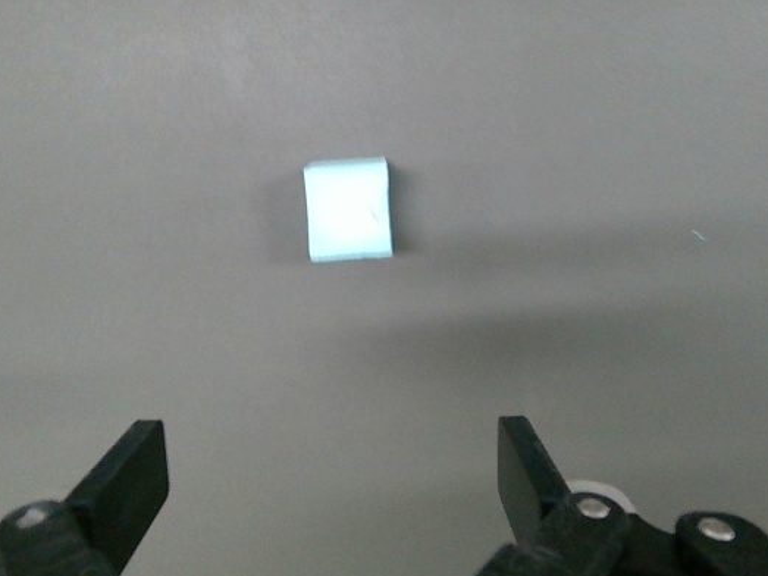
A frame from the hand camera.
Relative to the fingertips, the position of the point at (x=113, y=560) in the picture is lower.
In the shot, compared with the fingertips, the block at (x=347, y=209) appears higher.
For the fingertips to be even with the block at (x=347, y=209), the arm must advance 25.2 cm.
